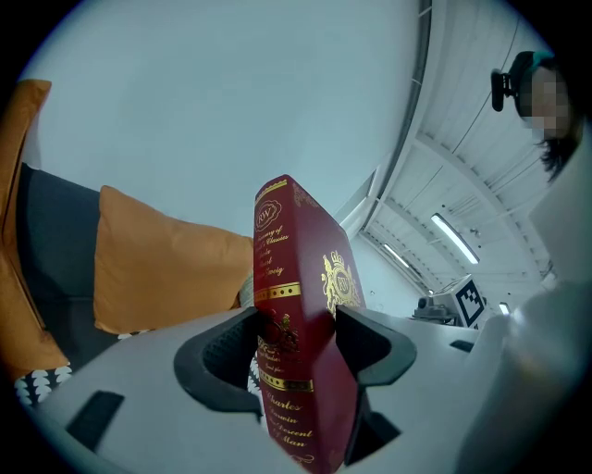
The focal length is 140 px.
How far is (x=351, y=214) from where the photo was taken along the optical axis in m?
2.632

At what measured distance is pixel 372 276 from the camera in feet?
13.937

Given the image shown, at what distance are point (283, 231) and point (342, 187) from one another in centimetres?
114.7

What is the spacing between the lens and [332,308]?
10.7 cm

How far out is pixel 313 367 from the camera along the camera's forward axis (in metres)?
0.077

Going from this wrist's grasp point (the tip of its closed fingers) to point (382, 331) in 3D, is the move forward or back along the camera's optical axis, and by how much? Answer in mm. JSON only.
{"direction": "back", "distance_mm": 48}

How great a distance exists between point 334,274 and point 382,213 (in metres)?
3.934

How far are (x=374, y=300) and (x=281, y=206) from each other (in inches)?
202.53

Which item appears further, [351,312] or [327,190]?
[327,190]

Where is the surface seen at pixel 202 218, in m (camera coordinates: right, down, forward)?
(-0.336, -0.069, 0.443)

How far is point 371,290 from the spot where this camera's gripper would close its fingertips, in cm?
501.6

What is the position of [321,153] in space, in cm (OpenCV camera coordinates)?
(12.7, -42.7, 63.3)

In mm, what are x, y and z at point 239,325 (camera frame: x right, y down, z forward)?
(-36, 56, 77)

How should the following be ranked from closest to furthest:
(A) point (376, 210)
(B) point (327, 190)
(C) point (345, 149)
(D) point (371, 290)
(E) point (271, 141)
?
(E) point (271, 141)
(C) point (345, 149)
(B) point (327, 190)
(A) point (376, 210)
(D) point (371, 290)

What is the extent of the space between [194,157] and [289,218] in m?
0.379

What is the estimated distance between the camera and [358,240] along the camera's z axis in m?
4.648

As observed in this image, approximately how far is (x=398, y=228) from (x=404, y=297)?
100.71 inches

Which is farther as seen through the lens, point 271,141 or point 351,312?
point 271,141

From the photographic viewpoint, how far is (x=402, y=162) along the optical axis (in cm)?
161.0

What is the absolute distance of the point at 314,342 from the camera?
0.085 m

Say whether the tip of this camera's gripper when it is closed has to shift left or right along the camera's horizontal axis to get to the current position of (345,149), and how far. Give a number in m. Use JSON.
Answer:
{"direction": "right", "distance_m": 0.289}

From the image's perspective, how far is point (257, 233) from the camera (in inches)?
4.54

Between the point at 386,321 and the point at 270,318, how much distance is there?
79mm

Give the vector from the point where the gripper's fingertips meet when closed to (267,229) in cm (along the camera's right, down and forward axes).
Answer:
(-3.1, -6.1, 0.3)

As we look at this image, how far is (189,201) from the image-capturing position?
364mm

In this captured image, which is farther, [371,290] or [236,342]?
[371,290]

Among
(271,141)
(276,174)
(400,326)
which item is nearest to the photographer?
(400,326)
